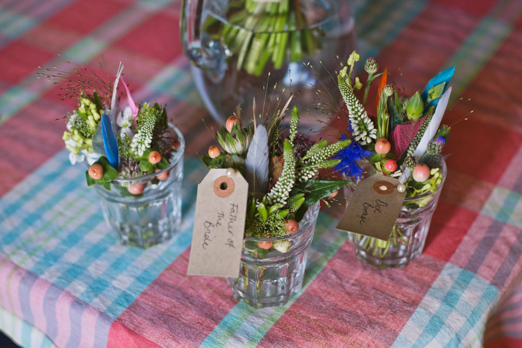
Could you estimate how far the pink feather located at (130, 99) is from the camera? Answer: 63.1cm
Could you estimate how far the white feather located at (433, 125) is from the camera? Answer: 59.6cm
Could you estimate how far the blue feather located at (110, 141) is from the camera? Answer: 60.4cm
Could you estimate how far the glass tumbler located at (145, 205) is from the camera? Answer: 66.8cm
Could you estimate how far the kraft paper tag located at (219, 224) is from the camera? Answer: 55.4cm
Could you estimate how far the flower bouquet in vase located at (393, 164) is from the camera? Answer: 58.2cm
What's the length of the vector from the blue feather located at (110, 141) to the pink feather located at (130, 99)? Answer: 4.7cm
